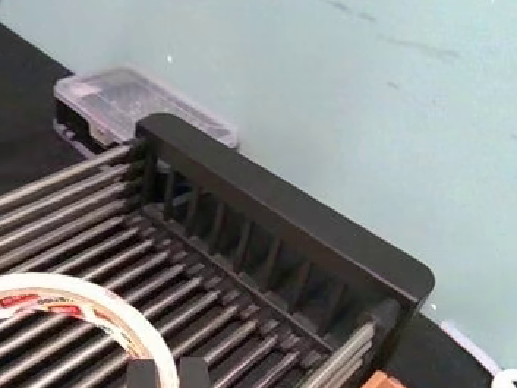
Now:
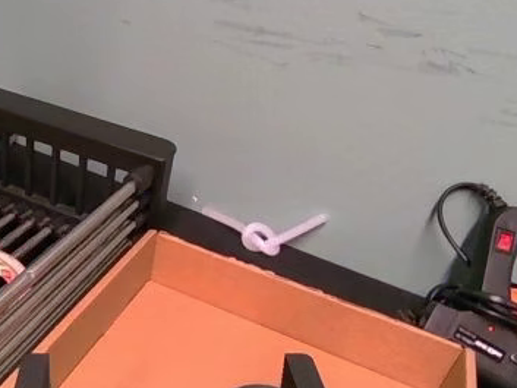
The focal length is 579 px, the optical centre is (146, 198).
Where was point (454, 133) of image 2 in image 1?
out of view
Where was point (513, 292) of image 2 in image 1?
out of view
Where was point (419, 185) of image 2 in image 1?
out of view
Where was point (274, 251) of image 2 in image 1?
out of view
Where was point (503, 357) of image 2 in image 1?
out of view
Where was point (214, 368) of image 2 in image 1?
out of view
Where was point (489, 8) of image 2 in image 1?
out of view
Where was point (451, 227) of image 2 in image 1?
out of view
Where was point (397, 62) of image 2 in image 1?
out of view
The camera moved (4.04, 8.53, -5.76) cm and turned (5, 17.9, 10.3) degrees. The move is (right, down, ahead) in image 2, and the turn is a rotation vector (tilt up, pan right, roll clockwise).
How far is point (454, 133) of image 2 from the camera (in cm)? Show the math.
Match in image 1: out of view, so can't triangulate
Estimated depth: about 36.8 cm
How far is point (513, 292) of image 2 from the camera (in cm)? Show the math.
Match in image 1: out of view, so can't triangulate
Estimated depth: about 34.3 cm
